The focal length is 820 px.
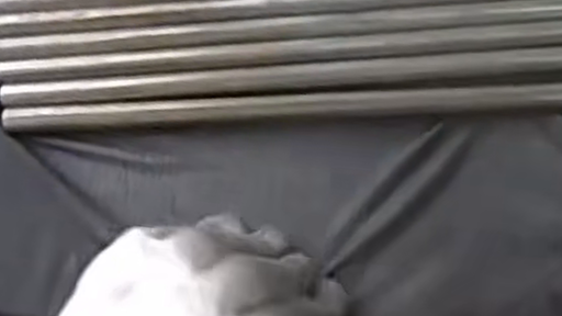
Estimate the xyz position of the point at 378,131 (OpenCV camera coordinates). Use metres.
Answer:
(0.051, -0.014, 0.434)

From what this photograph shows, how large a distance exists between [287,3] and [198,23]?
1.97 inches

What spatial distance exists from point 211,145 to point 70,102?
0.077 metres

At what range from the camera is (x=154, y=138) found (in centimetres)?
43.5

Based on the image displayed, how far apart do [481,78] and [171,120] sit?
0.166m

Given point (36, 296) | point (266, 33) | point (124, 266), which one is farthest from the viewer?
point (266, 33)

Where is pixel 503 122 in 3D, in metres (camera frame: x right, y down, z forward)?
(0.117, -0.019, 0.431)

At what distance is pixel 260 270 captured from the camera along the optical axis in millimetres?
360

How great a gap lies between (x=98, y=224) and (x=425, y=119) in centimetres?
17.9

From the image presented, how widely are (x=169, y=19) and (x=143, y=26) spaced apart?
1.5 cm

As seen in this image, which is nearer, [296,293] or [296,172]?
[296,293]

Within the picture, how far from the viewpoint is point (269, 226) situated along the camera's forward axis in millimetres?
411

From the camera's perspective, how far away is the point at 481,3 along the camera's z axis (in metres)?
0.447

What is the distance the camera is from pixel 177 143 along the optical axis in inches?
17.17

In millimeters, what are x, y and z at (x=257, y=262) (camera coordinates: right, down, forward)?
(-10, 46, 362)

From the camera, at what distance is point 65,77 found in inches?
17.12

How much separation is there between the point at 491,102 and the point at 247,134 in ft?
0.424

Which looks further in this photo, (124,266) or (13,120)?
(13,120)

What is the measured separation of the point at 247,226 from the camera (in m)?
0.413

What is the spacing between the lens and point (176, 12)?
1.475 ft

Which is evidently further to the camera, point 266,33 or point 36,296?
point 266,33

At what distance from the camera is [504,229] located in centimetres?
40.5

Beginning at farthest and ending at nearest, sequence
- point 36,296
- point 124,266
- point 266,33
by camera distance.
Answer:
point 266,33
point 36,296
point 124,266
